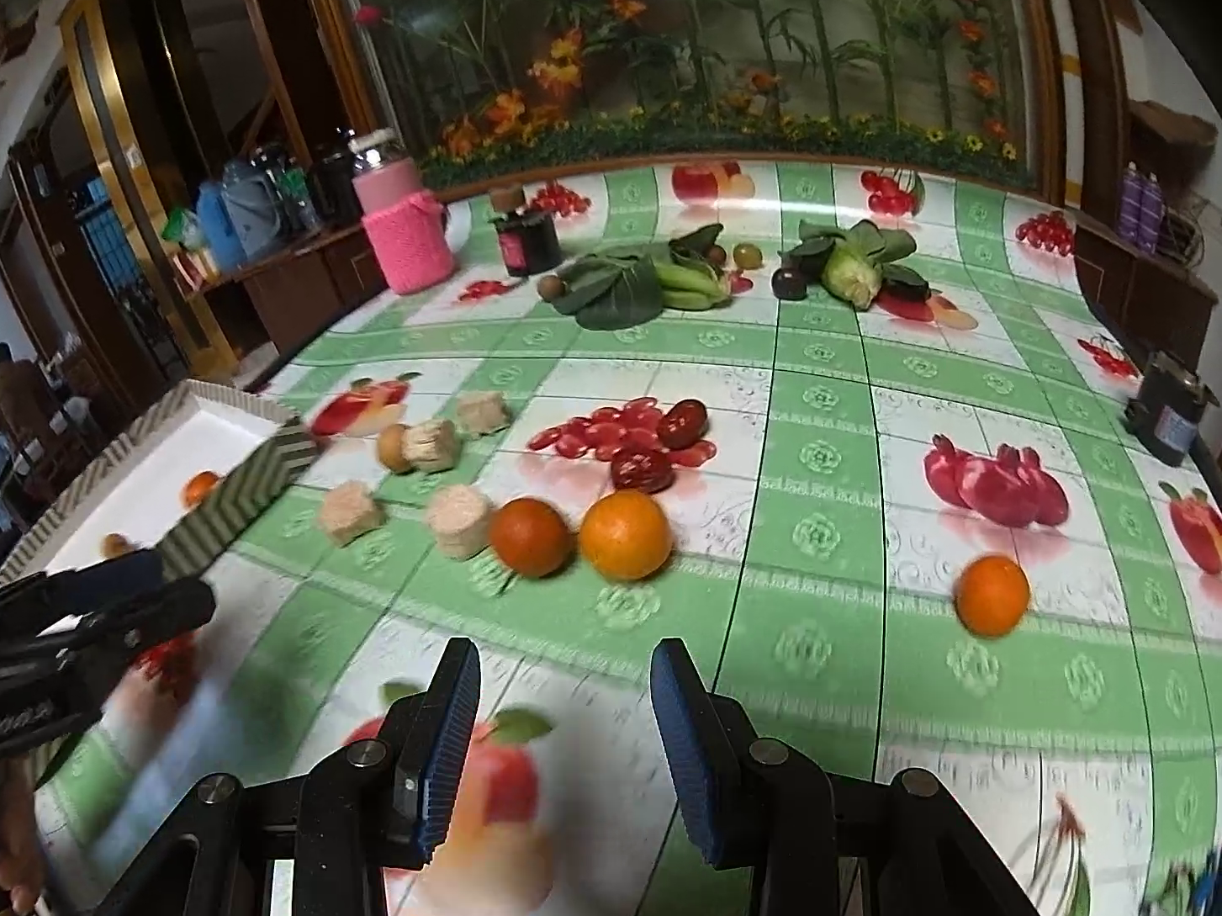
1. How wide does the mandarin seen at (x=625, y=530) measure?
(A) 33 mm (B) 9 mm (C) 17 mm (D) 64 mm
(A) 33 mm
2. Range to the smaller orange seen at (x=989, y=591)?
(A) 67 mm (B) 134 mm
(B) 134 mm
